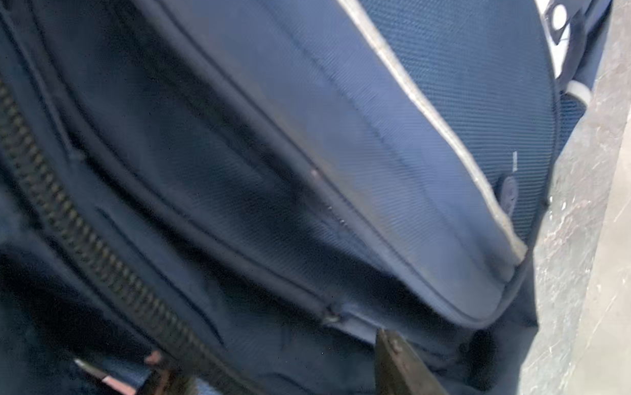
How far is it from the surface at (536,78) over to the surface at (373,91)? (Unit: centimetres)
=> 12.5 centimetres.
Is the surface at (373,91) nearer the camera than the surface at (409,392), or is it the reverse?
=> The surface at (409,392).
Camera-to-surface at (536,78) range? (Unit: centimetres)
=> 18.4 centimetres.
